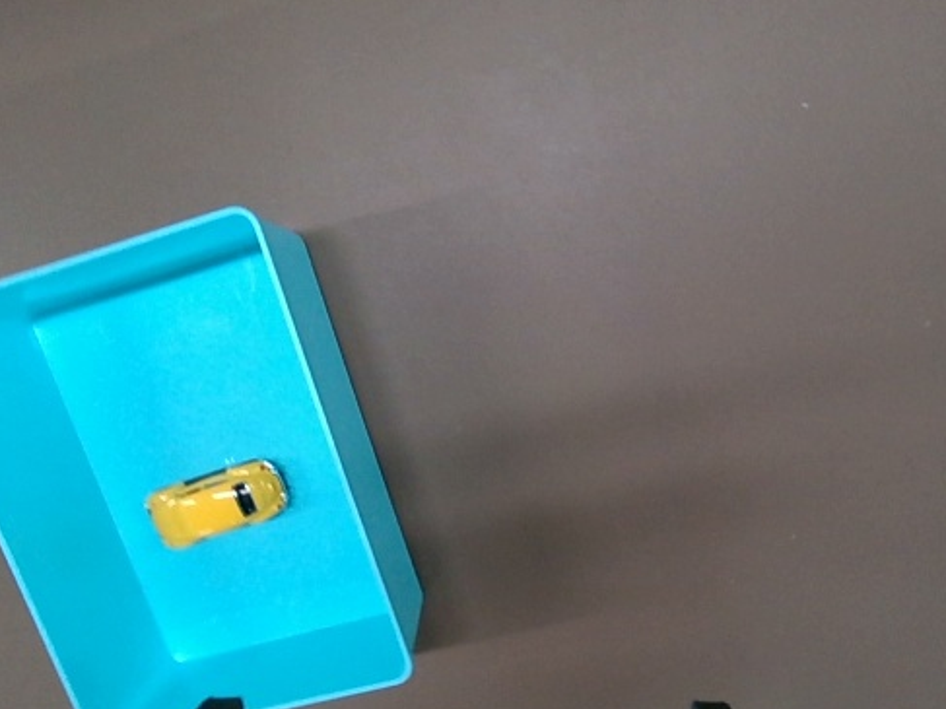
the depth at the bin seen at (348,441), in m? 0.503
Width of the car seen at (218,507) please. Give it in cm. 4.4
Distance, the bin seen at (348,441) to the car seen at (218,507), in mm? 122
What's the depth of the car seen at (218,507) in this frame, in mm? 545
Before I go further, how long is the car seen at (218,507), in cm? 10.1
